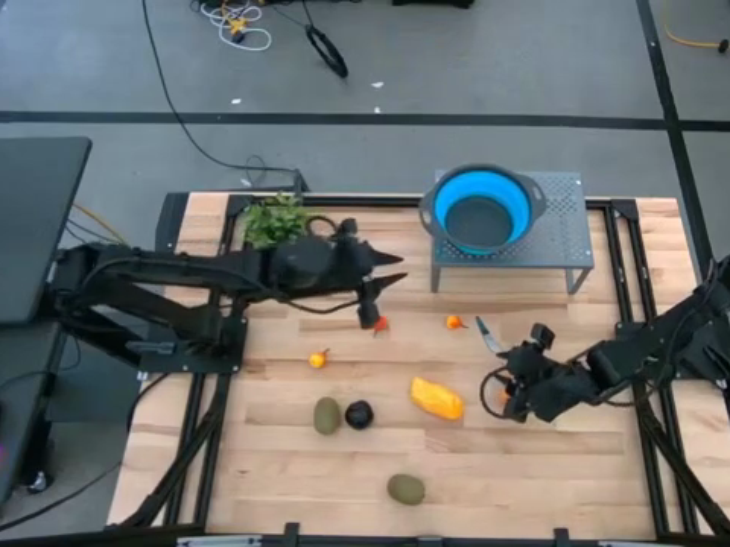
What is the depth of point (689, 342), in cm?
88.1
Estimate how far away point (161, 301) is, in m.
0.831
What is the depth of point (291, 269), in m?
0.672
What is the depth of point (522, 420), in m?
0.858
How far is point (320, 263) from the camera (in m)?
0.675
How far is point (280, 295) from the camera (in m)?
0.749
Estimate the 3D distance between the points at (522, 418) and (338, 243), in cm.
44.5
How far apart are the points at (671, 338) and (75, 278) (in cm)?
85.9
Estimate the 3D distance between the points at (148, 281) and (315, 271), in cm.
24.7
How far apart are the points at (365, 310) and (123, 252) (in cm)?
34.9
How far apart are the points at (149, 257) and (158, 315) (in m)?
0.176
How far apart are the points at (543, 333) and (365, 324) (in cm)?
33.7
